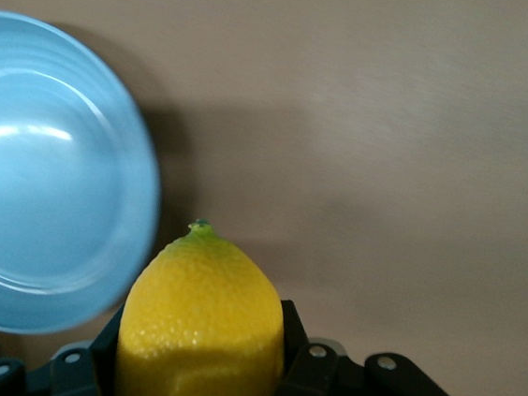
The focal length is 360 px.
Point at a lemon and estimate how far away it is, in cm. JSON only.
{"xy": [201, 328], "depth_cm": 10.9}
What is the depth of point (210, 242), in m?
0.139
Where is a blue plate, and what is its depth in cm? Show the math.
Position in the image: (45, 184)
Opposite edges: (44, 23), (44, 331)
Size in pixels = 331 − 23 = 308 px
Physical size ≈ 19.5 cm
Distance from the camera = focal length × physical size / size in pixels = 360 × 19.5 / 308 = 22.8 cm
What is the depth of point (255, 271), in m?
0.133
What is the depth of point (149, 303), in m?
0.118
